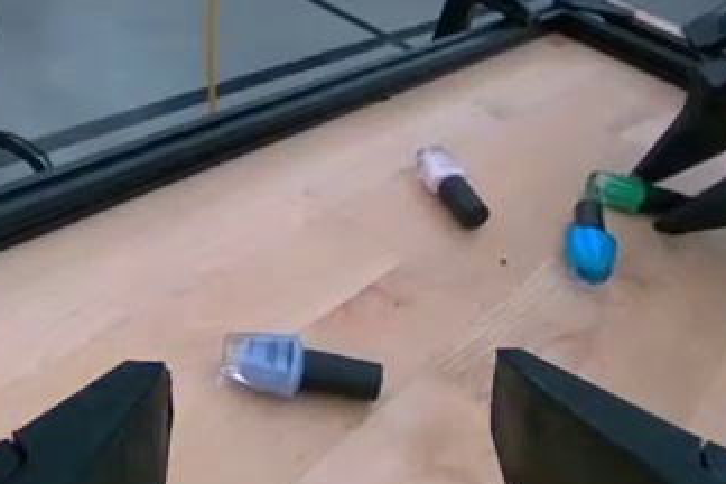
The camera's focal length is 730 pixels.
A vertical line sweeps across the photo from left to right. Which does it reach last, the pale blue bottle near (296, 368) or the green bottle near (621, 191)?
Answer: the green bottle
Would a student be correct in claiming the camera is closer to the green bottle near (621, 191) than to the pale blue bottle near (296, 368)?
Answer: no
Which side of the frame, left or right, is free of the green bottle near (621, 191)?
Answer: left
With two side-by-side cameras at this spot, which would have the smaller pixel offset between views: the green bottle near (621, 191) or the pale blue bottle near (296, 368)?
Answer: the green bottle
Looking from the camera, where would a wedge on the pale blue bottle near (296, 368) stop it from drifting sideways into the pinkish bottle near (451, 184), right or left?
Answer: right
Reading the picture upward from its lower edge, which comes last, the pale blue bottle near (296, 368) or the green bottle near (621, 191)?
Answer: the green bottle
